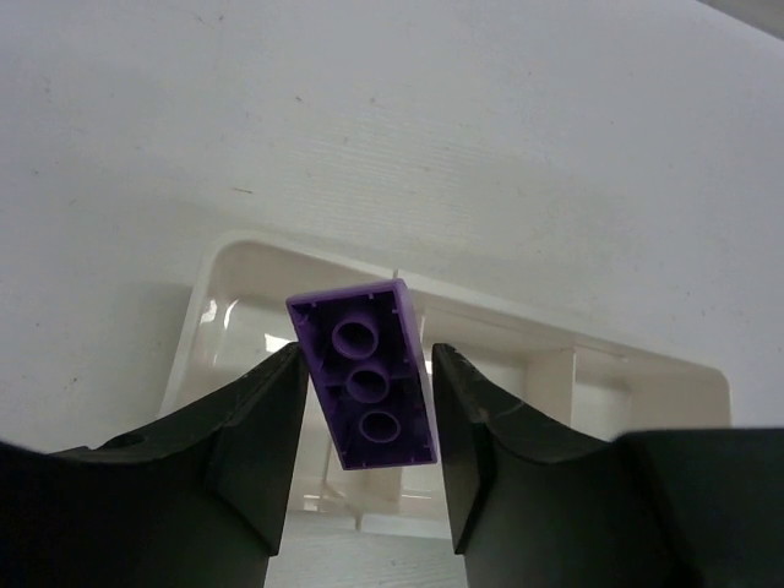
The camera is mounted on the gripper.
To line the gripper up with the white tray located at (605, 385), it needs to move 13.6 cm right.
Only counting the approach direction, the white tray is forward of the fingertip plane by 6.2 cm.
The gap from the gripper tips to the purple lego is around 1.0 cm.
